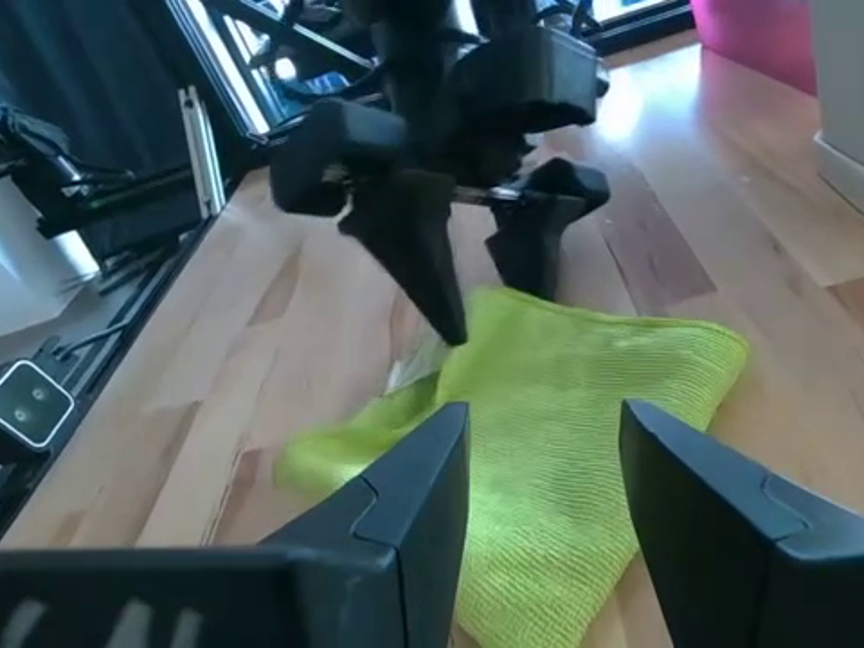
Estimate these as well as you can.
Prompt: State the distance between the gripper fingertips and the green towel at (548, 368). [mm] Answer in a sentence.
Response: The distance from the fingertips to the green towel at (548, 368) is 175 mm.

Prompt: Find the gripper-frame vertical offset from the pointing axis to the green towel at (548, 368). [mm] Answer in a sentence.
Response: The up/down move of the end effector in its own frame that lines it up with the green towel at (548, 368) is 62 mm down.

